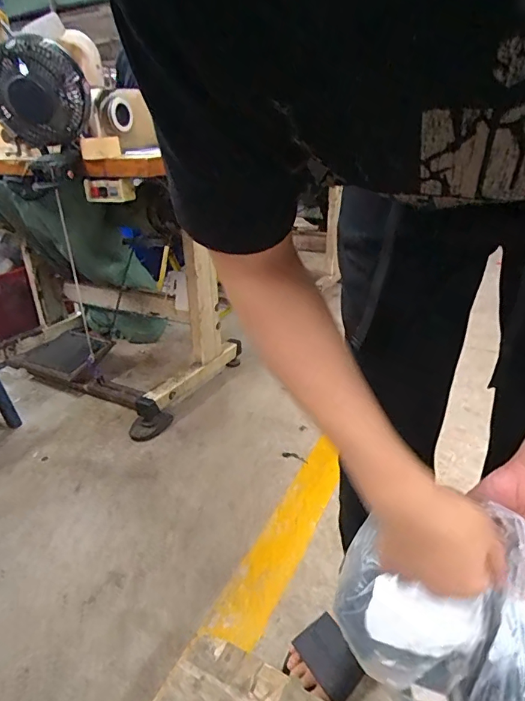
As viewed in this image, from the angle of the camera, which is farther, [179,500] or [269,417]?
[269,417]

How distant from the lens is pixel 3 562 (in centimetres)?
93.5

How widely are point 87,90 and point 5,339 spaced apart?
1163 mm

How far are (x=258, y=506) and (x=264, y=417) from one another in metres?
0.363

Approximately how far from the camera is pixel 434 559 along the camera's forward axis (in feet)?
1.148

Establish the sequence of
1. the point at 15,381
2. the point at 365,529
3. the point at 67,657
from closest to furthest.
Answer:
the point at 365,529 < the point at 67,657 < the point at 15,381

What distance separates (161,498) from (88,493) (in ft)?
0.632

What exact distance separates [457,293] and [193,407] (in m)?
1.131

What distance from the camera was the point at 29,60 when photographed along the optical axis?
35.96 inches

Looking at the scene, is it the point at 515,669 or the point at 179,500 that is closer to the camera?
the point at 515,669

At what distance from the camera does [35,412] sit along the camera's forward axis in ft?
4.832

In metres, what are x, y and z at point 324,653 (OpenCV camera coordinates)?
(0.095, 0.467, 0.703)

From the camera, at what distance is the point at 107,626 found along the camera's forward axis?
31.74 inches

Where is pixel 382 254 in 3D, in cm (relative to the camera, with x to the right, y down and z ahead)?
(12.0, -9.5, 46.8)

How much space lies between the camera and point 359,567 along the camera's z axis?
0.480 m

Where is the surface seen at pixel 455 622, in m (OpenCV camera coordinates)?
(0.168, 0.238, 0.401)

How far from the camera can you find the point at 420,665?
41.3 centimetres

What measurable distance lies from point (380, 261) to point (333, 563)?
67.6cm

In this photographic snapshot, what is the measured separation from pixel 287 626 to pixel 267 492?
338 mm

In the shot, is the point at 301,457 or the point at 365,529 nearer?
the point at 365,529

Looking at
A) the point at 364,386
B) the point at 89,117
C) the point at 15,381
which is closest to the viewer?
the point at 364,386

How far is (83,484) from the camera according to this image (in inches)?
45.81

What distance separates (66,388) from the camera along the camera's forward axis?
162.9cm
